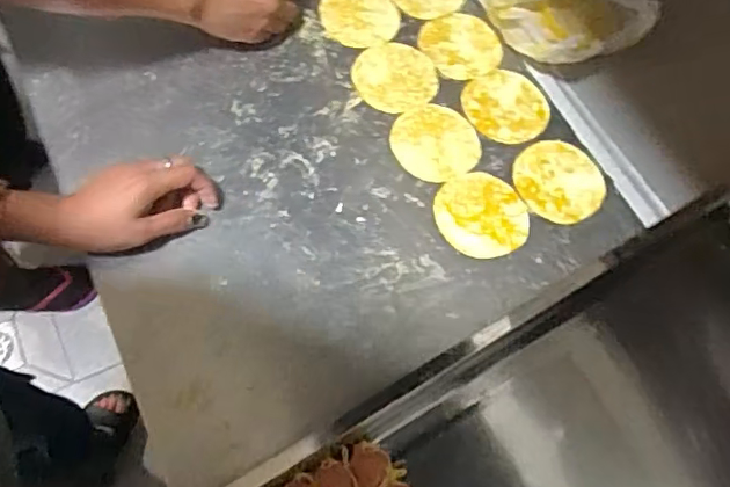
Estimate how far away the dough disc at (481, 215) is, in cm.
61.2
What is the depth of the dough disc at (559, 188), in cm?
62.9
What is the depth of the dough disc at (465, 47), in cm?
69.7
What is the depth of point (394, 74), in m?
0.67
